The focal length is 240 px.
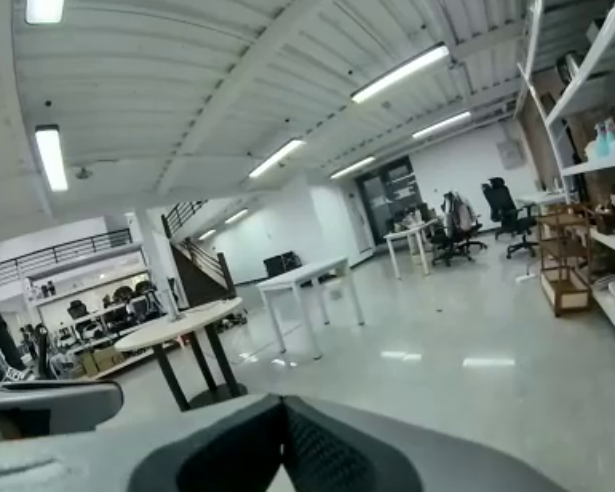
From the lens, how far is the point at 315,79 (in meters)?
2.753

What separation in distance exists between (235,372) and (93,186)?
3.524 metres

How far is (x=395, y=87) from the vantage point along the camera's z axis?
132.14 inches

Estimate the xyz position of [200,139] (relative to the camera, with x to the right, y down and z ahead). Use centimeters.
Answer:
(-133.2, -139.4, 282.7)

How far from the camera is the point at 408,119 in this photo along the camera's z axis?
4.677m

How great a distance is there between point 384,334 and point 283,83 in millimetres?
2980

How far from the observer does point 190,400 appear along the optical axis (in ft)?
5.486

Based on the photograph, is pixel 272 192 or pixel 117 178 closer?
pixel 117 178

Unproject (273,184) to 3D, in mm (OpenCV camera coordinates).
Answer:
(-735, -1389, 5346)

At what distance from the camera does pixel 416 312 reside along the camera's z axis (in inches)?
94.50

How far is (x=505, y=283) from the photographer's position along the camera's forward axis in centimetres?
230.3

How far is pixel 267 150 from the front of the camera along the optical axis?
436.8 centimetres

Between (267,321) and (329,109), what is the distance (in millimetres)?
3480

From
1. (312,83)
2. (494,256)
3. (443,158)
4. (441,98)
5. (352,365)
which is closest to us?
(352,365)

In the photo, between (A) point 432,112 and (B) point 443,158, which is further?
(B) point 443,158

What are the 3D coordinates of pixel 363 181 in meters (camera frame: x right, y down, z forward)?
(1.334, -1.551, 5.717)

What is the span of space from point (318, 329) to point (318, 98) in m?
3.097

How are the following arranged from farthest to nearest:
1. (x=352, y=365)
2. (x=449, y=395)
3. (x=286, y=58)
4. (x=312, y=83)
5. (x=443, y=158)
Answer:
(x=443, y=158) → (x=312, y=83) → (x=286, y=58) → (x=352, y=365) → (x=449, y=395)

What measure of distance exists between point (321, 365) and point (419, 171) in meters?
5.282

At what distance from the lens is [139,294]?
312.6cm

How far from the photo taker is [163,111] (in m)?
2.270

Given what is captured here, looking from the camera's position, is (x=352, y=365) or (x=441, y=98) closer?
(x=352, y=365)

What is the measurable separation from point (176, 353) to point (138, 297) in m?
1.049
